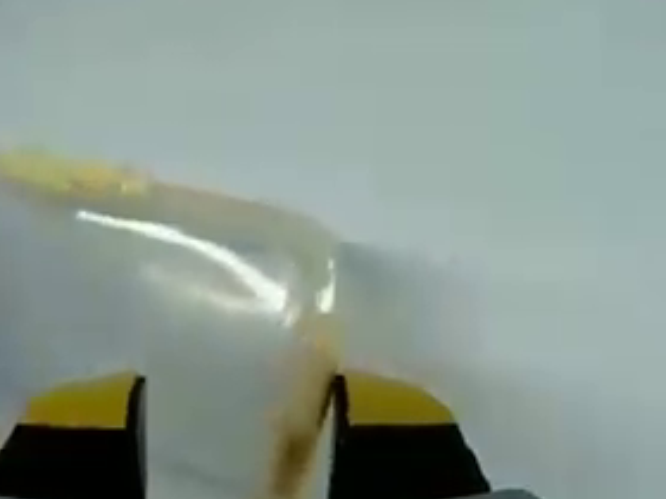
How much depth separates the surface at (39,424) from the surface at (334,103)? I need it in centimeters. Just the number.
12.5
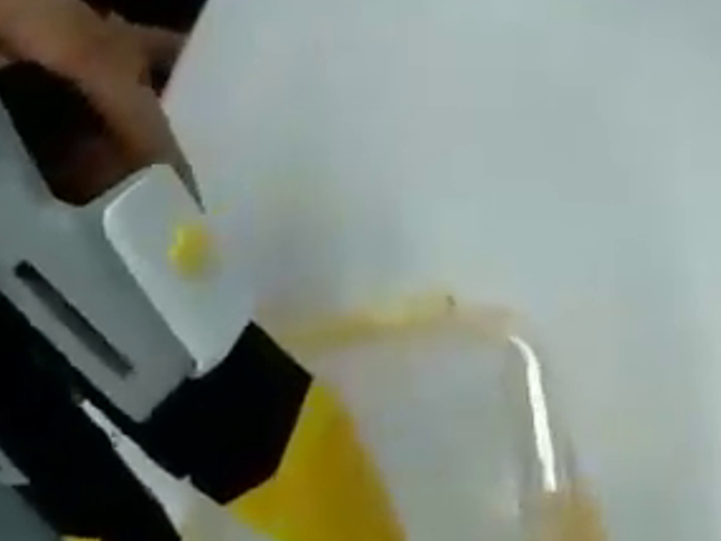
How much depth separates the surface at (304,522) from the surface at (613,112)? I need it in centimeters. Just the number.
14.9
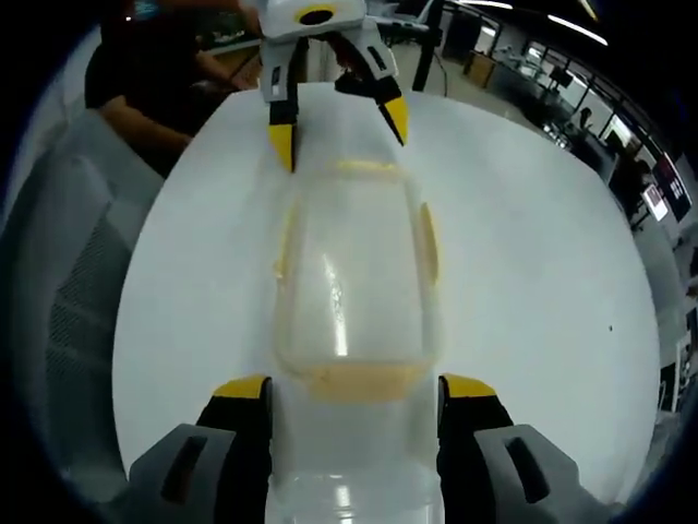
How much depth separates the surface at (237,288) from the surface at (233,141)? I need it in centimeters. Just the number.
7.9
